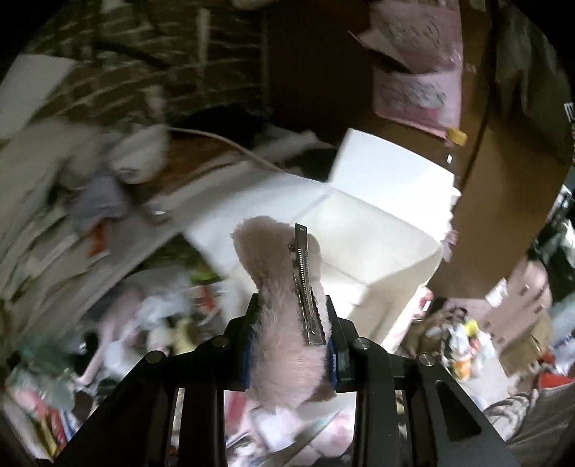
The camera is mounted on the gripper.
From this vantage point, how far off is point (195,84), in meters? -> It's roughly 0.455 meters from the lens.
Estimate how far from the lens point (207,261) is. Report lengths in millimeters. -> I'd say 346 millimeters.
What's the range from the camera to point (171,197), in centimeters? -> Its depth is about 26.0 centimeters.
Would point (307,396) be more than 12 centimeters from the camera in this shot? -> No.
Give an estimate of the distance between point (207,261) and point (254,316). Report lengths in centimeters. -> Just about 27.5 centimeters.
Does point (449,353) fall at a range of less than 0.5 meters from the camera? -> No.
